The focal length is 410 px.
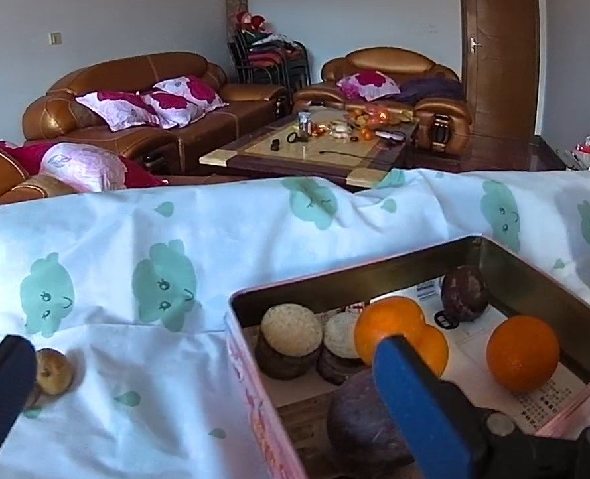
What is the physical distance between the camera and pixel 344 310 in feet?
0.865

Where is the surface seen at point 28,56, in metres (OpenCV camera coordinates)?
(-1.669, -1.208, 2.010)

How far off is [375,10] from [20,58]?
11.203 feet

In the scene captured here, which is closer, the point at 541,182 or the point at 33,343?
the point at 33,343

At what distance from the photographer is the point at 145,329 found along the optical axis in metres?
0.236

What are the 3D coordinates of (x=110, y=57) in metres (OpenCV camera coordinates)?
(-1.383, -1.436, 2.697)

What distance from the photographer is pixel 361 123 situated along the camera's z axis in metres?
2.072

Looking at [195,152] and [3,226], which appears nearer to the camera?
[3,226]

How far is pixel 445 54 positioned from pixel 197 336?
14.285 feet

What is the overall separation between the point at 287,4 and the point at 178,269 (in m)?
4.527

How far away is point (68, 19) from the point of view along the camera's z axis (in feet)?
7.321

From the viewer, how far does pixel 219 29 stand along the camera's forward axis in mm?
4007

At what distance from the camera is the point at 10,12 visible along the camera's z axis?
5.853 feet

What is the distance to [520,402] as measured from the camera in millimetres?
199

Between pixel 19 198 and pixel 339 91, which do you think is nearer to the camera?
pixel 19 198

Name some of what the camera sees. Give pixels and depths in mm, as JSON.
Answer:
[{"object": "others", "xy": [524, 353], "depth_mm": 192}, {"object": "pink tin box", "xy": [348, 284], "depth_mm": 254}]

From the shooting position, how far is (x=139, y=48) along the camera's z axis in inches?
116.67

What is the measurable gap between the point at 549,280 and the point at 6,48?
2.781 metres
